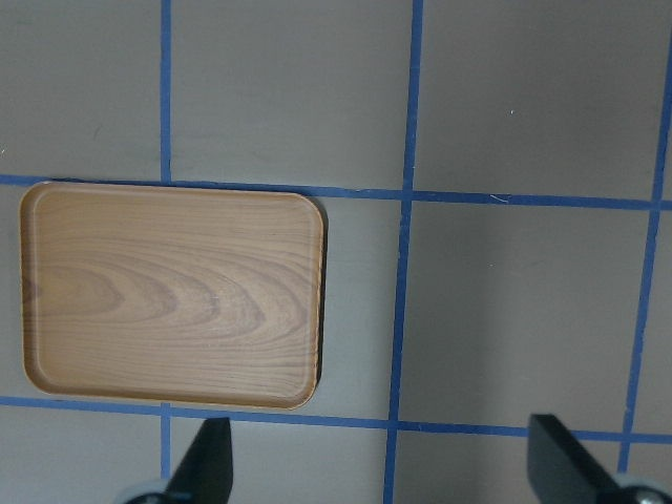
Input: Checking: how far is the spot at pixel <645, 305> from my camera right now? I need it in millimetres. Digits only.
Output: 488
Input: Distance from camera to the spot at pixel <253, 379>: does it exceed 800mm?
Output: No
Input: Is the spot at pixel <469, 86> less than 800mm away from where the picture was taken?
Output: Yes
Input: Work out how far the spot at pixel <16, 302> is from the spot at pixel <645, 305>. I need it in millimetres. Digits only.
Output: 650
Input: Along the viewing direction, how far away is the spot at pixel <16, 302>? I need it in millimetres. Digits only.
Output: 514
